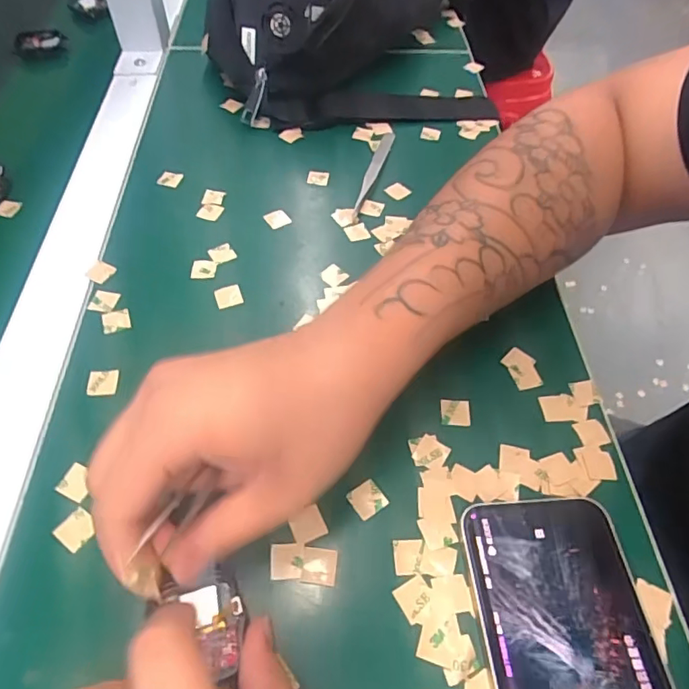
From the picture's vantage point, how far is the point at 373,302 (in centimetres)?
23.0

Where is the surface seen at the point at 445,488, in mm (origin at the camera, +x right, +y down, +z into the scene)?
(50, 71, 255)

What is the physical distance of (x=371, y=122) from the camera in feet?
1.44

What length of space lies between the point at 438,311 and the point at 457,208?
67 millimetres

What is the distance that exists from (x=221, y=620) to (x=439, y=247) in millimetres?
190

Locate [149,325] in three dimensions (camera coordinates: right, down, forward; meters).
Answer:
(-0.117, -0.011, 0.310)

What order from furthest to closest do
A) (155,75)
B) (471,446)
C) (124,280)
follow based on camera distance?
(155,75) > (124,280) > (471,446)

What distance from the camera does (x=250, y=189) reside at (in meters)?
0.39

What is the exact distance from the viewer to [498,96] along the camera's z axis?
44.95 inches

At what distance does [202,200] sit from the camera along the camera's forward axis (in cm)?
37.5

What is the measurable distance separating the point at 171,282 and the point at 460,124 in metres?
0.28

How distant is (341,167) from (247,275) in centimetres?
13.4

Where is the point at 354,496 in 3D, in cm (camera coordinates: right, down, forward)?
(0.5, 7.4, 25.1)

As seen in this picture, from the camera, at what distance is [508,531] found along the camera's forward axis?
0.24 metres

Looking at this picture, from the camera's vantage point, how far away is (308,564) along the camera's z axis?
232mm

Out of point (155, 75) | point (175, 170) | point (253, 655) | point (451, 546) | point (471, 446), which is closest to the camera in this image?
point (253, 655)

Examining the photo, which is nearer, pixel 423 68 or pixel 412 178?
pixel 412 178

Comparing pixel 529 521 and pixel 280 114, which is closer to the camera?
pixel 529 521

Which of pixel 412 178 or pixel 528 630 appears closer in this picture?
pixel 528 630

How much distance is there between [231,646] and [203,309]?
185 millimetres

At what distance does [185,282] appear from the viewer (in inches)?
12.99

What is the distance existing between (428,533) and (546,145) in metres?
0.21

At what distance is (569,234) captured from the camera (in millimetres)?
283
